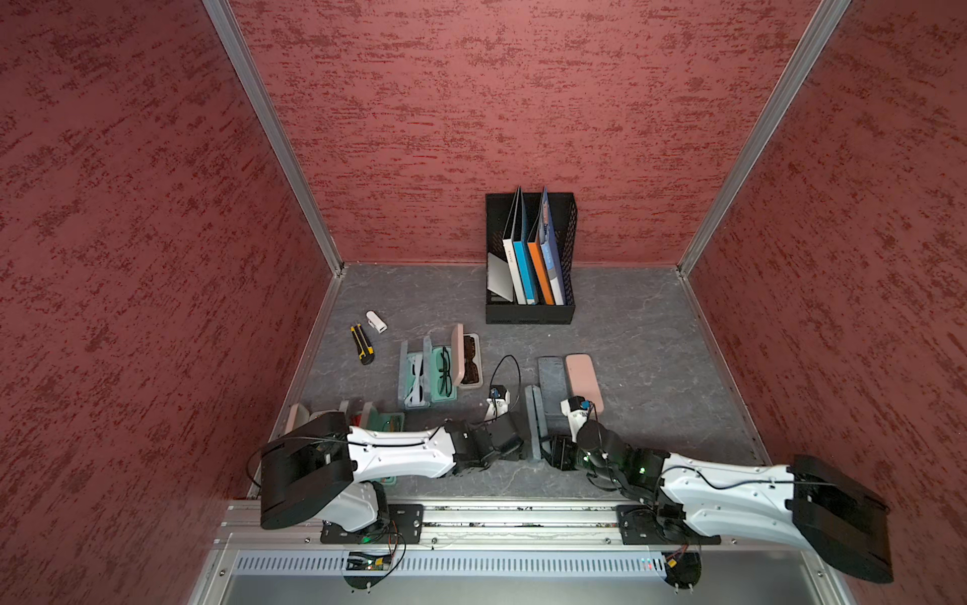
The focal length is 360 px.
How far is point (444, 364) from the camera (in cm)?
97.6
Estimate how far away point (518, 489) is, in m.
0.802
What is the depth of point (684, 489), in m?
0.560
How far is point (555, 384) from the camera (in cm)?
92.4
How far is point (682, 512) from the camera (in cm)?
63.5
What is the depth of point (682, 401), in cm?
93.8
